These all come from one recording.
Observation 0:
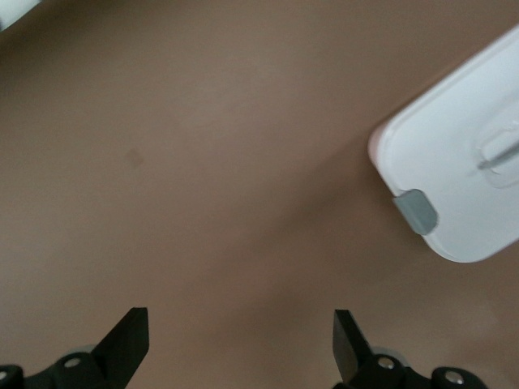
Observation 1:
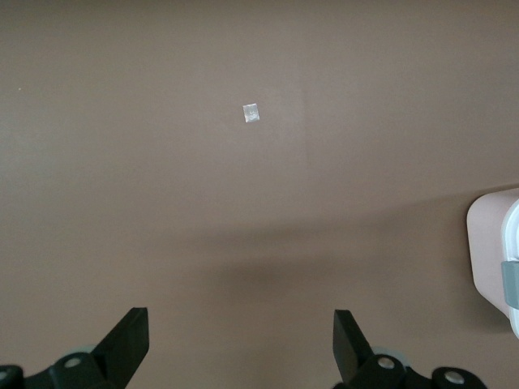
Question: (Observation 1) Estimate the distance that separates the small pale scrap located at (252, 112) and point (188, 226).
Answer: The 3D distance between the small pale scrap located at (252, 112) and point (188, 226) comes to 23.6 cm.

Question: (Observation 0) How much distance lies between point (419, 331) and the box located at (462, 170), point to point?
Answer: Straight-line distance, point (419, 331) to the box located at (462, 170): 38.9 cm.

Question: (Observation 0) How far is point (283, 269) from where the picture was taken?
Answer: Point (283, 269) has a depth from the camera of 59.9 cm.

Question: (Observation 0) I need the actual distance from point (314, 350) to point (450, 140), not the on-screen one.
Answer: As the crow flies, point (314, 350) to point (450, 140) is 47.8 cm.

